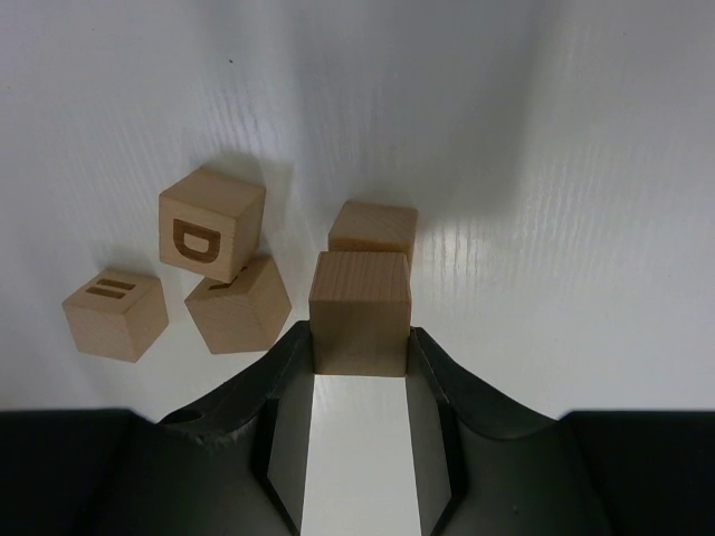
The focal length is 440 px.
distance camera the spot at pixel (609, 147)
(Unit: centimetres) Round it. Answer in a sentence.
The spot at pixel (609, 147) lies at roughly 15 cm from the camera.
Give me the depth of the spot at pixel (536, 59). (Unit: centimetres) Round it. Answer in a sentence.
The distance from the camera to the spot at pixel (536, 59) is 14 cm.
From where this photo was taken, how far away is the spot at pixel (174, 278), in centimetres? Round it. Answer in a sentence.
The estimated depth of the spot at pixel (174, 278) from the camera is 21 cm.
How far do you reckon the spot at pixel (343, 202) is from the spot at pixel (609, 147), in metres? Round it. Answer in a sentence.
As the crow flies, the spot at pixel (343, 202) to the spot at pixel (609, 147) is 0.10 m.
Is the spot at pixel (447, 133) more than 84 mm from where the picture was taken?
Yes
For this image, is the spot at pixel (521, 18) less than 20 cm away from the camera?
Yes
